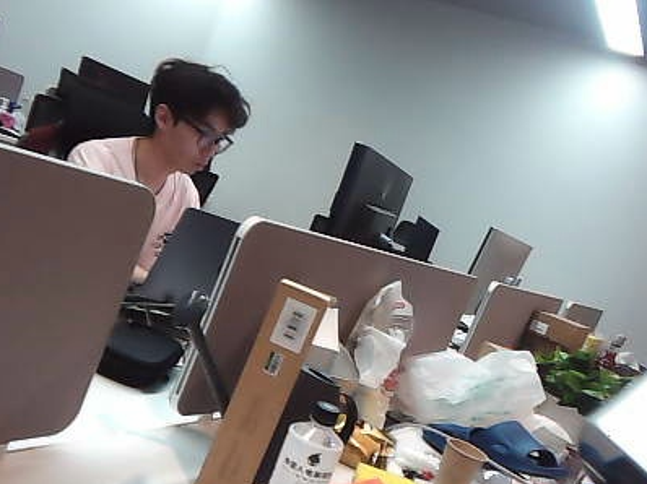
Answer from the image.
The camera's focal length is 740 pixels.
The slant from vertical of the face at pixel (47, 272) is 2°.
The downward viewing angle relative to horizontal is 5°.
